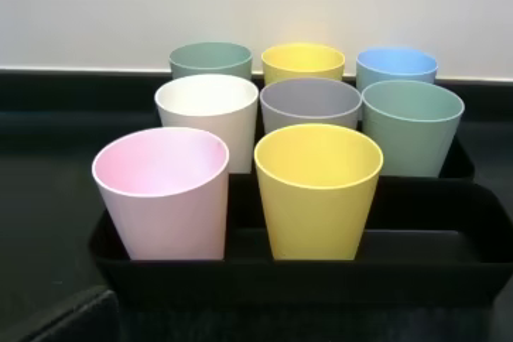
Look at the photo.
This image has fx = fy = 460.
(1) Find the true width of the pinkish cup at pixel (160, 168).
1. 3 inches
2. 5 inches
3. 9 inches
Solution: 1
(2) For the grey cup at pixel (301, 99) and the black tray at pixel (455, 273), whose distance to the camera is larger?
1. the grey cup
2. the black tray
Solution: 1
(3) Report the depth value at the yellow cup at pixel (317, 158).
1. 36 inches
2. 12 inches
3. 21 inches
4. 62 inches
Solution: 2
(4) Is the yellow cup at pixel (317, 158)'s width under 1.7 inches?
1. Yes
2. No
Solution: 2
